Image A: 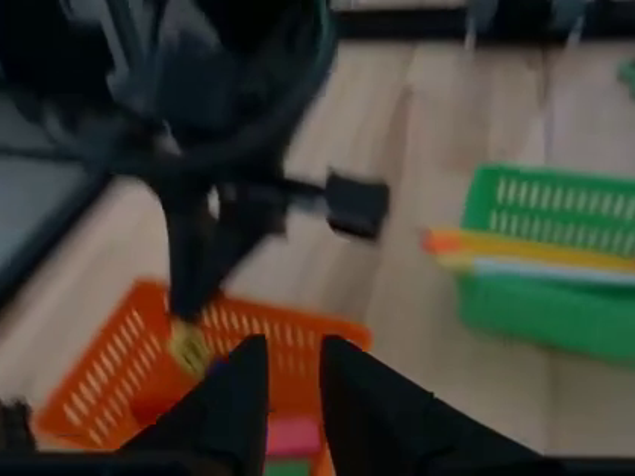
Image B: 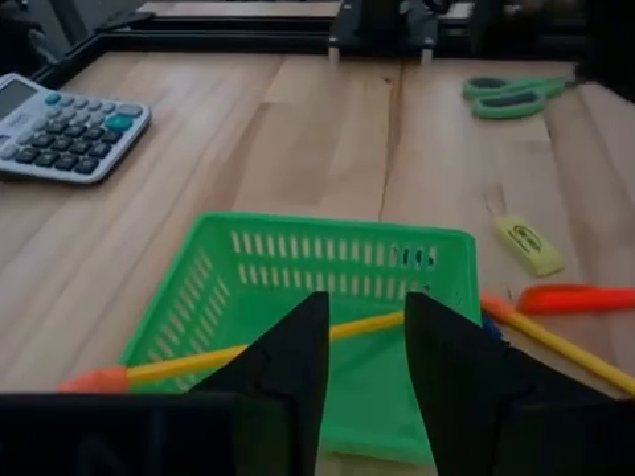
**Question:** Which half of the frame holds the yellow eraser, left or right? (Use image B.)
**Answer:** right

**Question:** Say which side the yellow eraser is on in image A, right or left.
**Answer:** left

